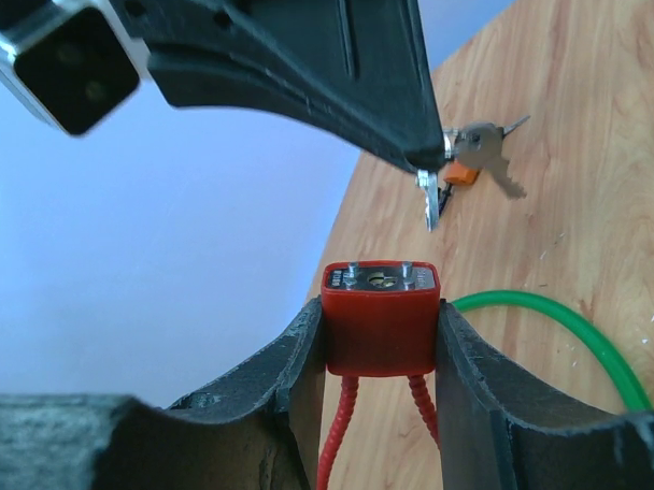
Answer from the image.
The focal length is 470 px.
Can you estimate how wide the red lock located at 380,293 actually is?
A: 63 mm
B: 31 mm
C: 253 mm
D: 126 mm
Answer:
B
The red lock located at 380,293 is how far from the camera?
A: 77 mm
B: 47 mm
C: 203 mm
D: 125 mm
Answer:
D
